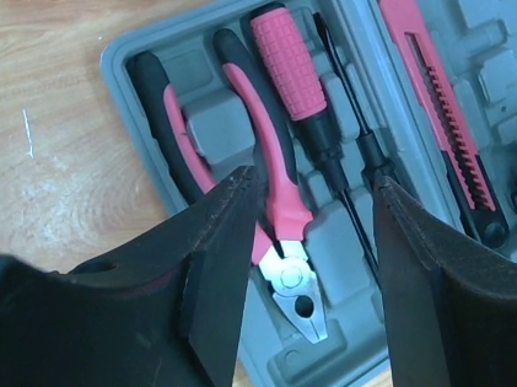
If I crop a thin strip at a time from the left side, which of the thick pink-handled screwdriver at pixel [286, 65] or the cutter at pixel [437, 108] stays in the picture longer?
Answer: the cutter
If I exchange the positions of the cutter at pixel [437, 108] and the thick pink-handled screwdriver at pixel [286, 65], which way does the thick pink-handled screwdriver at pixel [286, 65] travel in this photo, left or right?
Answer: right
